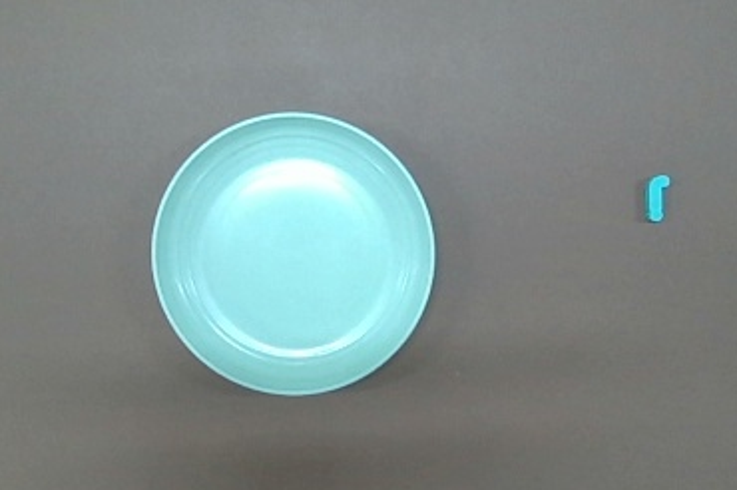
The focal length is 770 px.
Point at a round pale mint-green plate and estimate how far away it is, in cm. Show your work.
Position in the image: (291, 230)
Edge pixels: (152, 252), (433, 252)
Size in pixels = 433 - 152 = 281 px
True size ≈ 19.6 cm
Distance from the camera = focal length · true size / size in pixels = 770 · 19.6 / 281 = 53.7 cm
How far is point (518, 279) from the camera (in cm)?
56.5
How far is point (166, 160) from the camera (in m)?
0.56
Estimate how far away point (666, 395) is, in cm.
57.4
